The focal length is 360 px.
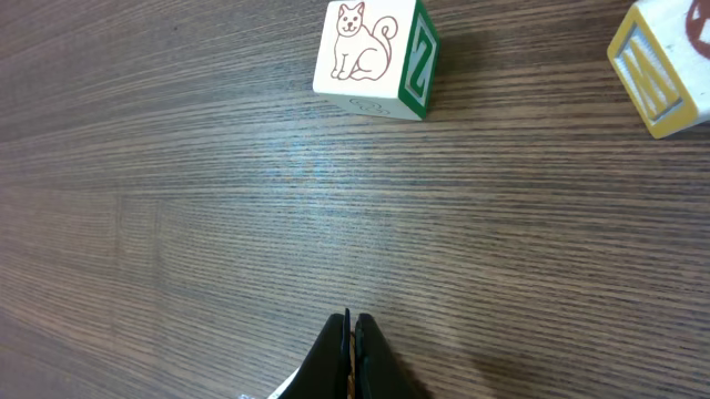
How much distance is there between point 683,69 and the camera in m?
0.076

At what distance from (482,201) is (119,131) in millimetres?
209

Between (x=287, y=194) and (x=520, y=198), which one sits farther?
(x=287, y=194)

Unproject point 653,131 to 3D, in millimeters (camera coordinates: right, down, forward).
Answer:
(84, -19, 99)

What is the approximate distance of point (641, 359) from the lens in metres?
0.101

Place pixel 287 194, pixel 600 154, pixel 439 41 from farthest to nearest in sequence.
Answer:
1. pixel 287 194
2. pixel 439 41
3. pixel 600 154

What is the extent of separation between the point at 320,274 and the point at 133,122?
0.149 meters

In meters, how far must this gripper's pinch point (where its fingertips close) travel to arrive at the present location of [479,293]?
0.051

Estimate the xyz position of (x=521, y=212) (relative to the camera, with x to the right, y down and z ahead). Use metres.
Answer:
(0.055, 0.004, 0.116)

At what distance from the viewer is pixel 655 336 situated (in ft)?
0.327

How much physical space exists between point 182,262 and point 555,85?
18.2 cm

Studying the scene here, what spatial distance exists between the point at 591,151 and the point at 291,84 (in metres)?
0.117

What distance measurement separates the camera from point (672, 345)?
3.86 inches

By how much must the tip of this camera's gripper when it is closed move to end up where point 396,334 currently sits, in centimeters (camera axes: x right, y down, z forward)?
(1.7, 1.5, 3.8)

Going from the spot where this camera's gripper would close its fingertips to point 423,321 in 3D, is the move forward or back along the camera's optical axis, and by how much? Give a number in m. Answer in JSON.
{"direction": "forward", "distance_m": 0.034}

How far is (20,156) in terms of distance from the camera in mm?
268

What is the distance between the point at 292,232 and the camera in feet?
0.510

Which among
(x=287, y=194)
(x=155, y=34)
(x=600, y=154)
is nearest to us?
(x=600, y=154)

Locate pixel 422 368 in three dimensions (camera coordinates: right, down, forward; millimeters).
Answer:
(25, 61, 129)

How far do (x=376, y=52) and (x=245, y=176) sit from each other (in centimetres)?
9.0

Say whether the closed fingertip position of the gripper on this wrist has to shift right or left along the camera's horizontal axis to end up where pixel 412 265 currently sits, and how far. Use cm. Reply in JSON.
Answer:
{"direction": "right", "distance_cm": 2.2}

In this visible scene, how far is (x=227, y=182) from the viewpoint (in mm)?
173

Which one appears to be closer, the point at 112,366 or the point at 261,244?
the point at 261,244

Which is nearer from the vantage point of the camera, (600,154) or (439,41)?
(600,154)

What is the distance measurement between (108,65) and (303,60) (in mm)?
148

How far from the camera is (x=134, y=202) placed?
0.205 meters

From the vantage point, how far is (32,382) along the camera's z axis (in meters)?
0.250
